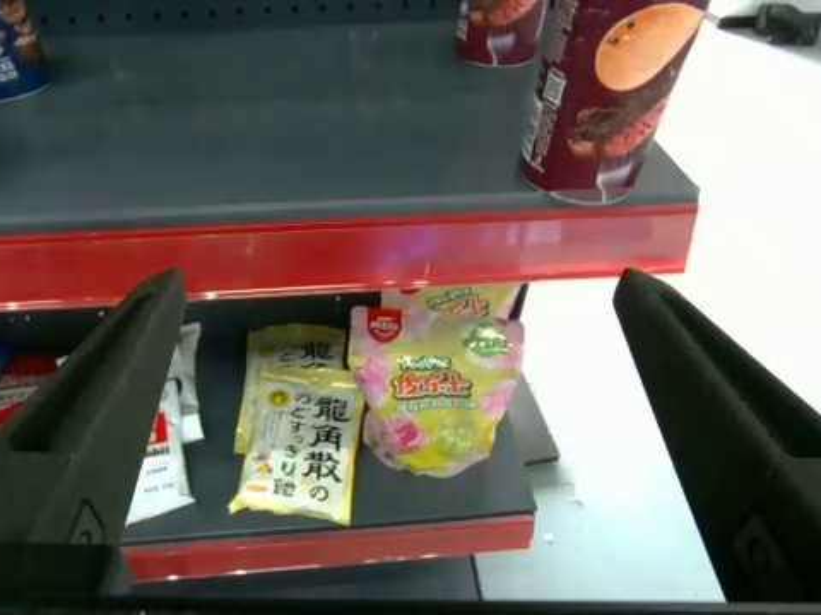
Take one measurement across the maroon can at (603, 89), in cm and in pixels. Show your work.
Actual size ≈ 6.5 cm
Edge pixels: (540, 70), (664, 108)
Size in the image = √((664 − 540)² + (108 − 70)²) = 130 px
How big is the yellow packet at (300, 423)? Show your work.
Actual size ≈ 18.4 cm
Edge pixels: (289, 513), (307, 369)
Size in the image = √((307 − 289)² + (513 − 369)²) = 145 px
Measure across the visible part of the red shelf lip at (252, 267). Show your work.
Actual size ≈ 3.9 cm
Edge pixels: (251, 225), (254, 295)
Size in the image = √((254 − 251)² + (295 − 225)²) = 70 px
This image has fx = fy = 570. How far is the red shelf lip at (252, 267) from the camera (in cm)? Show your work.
Depth = focal length × actual size / size in the image = 570 × 3.9 / 70 = 31.8 cm
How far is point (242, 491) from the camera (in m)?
0.635
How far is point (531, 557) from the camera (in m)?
1.113
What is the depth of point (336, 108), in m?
0.398
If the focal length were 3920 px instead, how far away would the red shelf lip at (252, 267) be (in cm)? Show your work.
Depth = focal length × actual size / size in the image = 3920 × 3.9 / 70 = 218.4 cm
